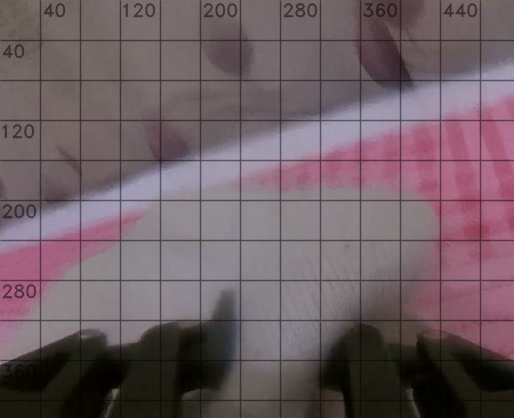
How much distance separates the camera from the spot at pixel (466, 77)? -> It's roughly 35.9 cm from the lens.
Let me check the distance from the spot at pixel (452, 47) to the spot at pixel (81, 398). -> Best guess: 38.7 cm.
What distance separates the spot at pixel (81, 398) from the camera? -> Around 6.7 cm.
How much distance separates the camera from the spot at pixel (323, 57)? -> Looks like 41.5 cm.
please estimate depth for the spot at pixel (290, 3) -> The depth is 38.8 cm.
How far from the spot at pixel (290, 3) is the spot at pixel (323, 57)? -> Close to 6.2 cm.
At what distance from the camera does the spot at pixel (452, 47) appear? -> Its depth is about 34.7 cm.
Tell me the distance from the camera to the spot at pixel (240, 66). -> Maybe 44.7 cm.
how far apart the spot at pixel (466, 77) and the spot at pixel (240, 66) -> About 22.6 cm, straight-line.
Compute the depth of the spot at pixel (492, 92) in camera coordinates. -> About 32.1 cm.
